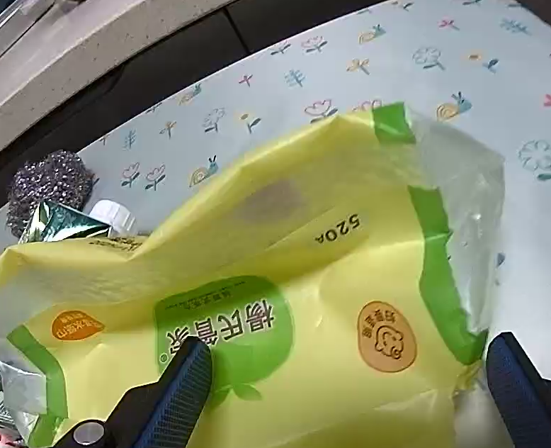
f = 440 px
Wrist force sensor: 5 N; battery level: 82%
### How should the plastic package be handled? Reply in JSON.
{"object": "plastic package", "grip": "gentle pinch on a fold", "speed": "slow", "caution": "thin film may slip or tear"}

### Where along the depth axis is the yellow-and-green plastic wrapper at 275,321, counting from the camera (cm)? Reply in plain English.
Around 12.0 cm.

### 20 cm: is point 3,264 farther than that from the camera? (Y/N)
N.

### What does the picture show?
A crumpled yellow-and-green plastic package with Chinese text lies in front of the gripper, with a silvery scouring ball and a white cap behind it on a surface patterned with small flowers and snails.

### Can you see whether point 21,254 or point 74,127 is farther from the camera? Reply in plain English.
Point 74,127, it's more distant.

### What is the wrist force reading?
5 N

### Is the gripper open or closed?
Open

### Work out how far point 541,357 is from the camera's viewpoint. Report lengths in cm. Reply in plain English.
11.2 cm, roughly.

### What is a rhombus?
A rhombus is a quadrilateral with four sides of equal length.

